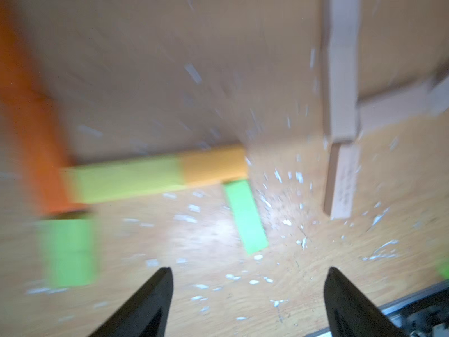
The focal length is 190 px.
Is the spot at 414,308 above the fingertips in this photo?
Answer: no
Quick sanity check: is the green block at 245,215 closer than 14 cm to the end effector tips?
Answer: yes
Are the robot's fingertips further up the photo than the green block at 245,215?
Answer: no
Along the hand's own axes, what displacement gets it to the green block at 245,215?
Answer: right 0.2 cm, then down 3.9 cm, then forward 9.2 cm
